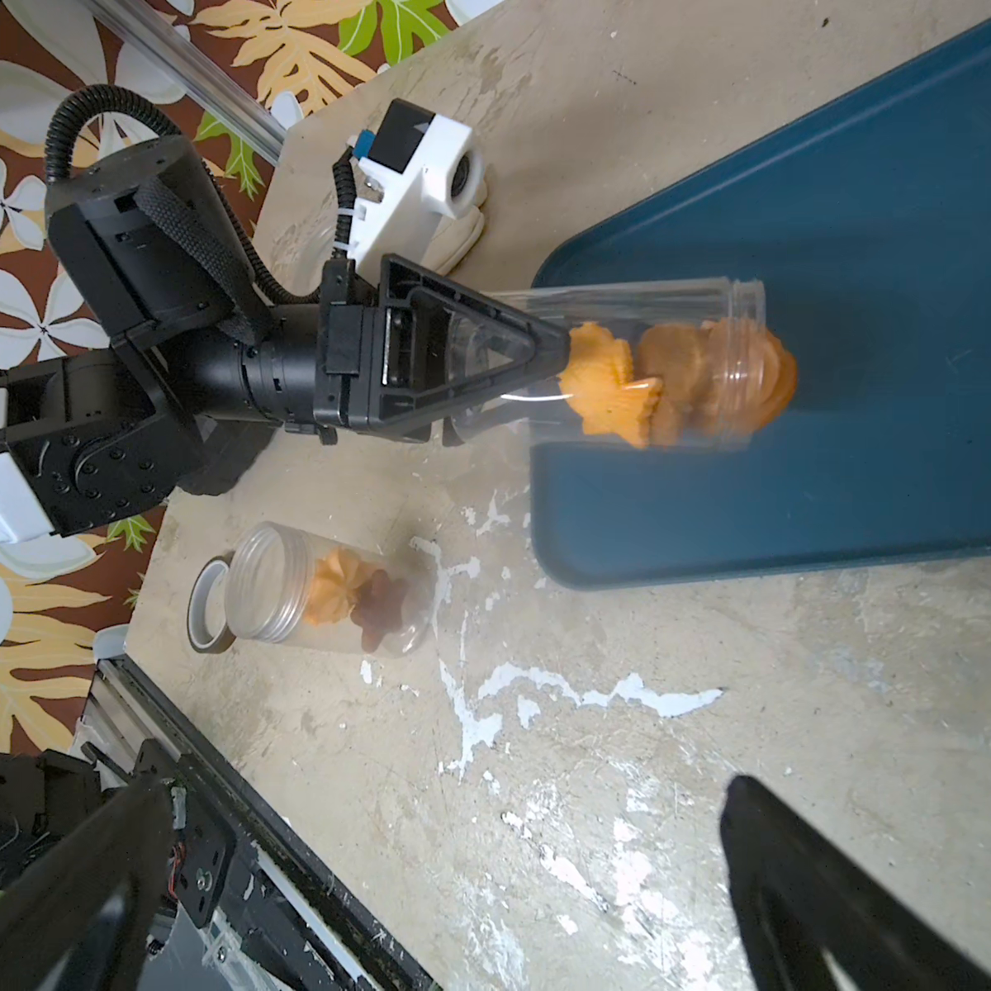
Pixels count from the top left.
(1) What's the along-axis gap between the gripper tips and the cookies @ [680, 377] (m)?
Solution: 0.141
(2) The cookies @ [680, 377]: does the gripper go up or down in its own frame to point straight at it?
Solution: up
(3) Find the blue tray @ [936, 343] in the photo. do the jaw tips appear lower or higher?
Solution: lower
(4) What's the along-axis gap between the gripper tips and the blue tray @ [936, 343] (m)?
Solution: 0.178
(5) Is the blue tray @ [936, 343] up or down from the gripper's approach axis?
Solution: up
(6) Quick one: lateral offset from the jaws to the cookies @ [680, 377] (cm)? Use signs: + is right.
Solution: 8.7
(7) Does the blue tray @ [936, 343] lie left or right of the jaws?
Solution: right
